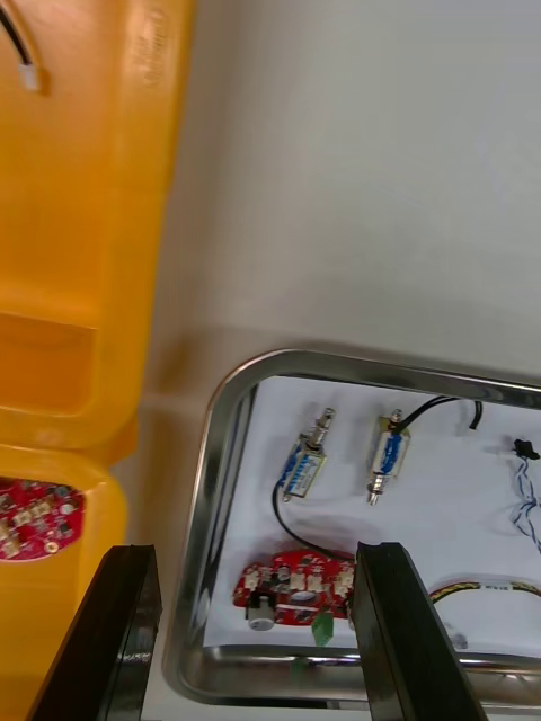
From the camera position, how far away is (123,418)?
15.4cm

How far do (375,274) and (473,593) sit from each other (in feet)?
0.807

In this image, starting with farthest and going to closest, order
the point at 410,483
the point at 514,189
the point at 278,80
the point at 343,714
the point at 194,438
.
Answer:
1. the point at 343,714
2. the point at 410,483
3. the point at 194,438
4. the point at 514,189
5. the point at 278,80

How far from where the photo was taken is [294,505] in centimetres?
26.1

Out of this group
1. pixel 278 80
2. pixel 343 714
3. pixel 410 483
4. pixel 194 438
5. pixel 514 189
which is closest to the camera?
pixel 278 80

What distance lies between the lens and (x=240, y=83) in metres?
0.176

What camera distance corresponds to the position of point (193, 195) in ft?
0.628

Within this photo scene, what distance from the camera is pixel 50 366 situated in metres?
0.175

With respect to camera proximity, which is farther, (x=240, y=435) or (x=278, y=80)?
(x=240, y=435)

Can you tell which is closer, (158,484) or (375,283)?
(375,283)

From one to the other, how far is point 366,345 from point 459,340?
49 mm

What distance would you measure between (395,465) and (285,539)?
3.21 inches

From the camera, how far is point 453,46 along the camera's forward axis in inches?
6.98

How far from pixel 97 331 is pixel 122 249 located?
0.093 ft

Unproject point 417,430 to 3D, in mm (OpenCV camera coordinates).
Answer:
(88, 46, 247)

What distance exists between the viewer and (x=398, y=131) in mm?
188

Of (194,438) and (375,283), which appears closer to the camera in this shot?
(375,283)

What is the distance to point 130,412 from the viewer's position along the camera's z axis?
15.3 centimetres

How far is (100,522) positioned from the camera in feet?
0.561

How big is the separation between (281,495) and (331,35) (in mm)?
225

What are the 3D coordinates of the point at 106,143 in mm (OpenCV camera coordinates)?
(-62, -83, 178)

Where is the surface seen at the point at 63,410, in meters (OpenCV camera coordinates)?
(-0.068, 0.021, 0.153)

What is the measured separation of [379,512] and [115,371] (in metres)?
0.194
